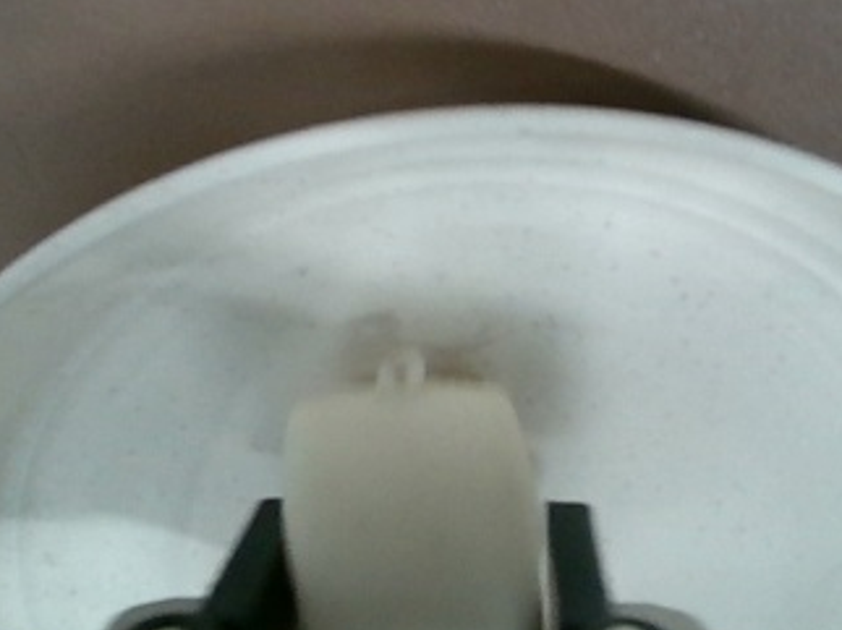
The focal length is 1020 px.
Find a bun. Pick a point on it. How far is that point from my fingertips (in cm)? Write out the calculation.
Where the fingertips would meet: pixel (420, 598), depth ~ 16.4 cm
Bun: pixel (414, 584), depth ~ 13.0 cm
Forward = object depth - fingertip depth = 13.0 - 16.4 = -3.4 cm
Right of the fingertips ~ 0.1 cm
Down from the fingertips ~ -1.5 cm
Total distance = sqrt(forward**2 + right**2 + down**2) = sqrt((-3.4)**2 + 0.1**2 + (-1.5)**2) = 3.7 cm
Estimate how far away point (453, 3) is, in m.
0.14
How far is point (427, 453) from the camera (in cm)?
13.6
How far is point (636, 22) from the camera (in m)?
0.14
